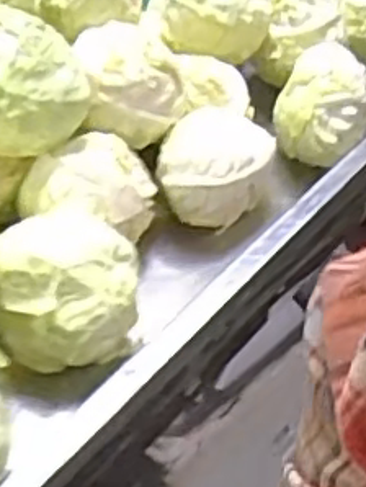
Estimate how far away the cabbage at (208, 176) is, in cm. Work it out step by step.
Opposite edges: (213, 106), (213, 230)
Physical size ≈ 10.5 cm
Size in the image = 230 - 106 = 124 px
Focal length ≈ 910 px
Distance from the camera = focal length · physical size / size in the image = 910 · 10.5 / 124 = 77.1 cm
